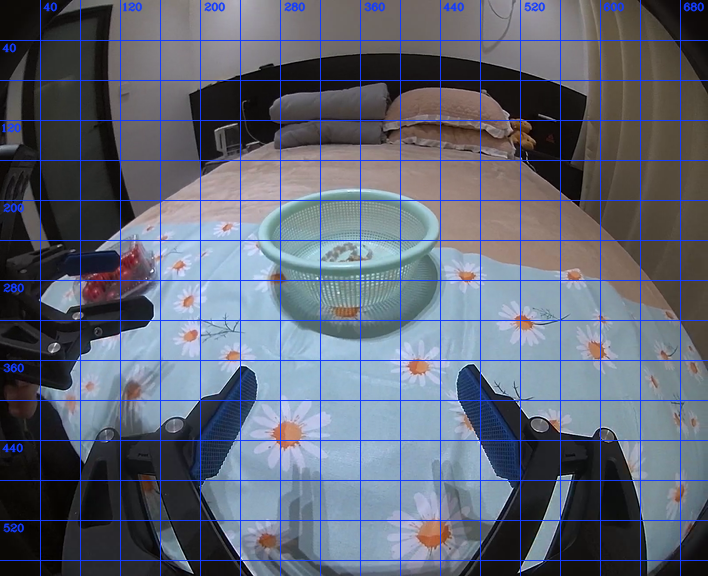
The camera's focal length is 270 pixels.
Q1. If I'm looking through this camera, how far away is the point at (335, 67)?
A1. 4.3 ft.

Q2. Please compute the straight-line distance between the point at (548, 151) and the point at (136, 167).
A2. 9.2 ft.

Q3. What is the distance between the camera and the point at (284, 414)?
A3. 0.7 ft.

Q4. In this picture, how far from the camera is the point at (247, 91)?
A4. 4.9 ft.

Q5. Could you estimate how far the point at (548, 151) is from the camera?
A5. 4.1 ft.

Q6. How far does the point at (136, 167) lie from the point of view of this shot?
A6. 4.3 ft.

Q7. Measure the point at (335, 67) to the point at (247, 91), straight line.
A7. 2.3 ft.

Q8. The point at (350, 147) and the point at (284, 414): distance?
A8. 4.0 ft.

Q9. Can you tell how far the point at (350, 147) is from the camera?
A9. 3.8 ft.

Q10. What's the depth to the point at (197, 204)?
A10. 2.1 ft.

